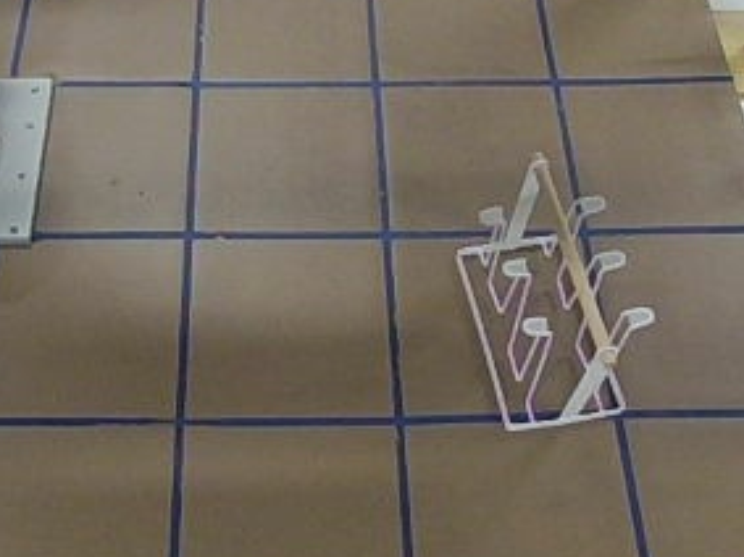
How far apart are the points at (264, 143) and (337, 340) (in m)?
0.30
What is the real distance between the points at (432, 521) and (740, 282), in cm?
47.9
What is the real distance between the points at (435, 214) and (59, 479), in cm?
54.3
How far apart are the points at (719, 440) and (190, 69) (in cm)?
79.8
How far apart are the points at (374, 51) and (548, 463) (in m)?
0.61
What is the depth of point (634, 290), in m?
1.14
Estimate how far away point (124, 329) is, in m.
1.12
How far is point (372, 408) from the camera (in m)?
1.07
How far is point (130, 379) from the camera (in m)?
1.09
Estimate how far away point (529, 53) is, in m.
1.32
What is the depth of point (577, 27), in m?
1.35
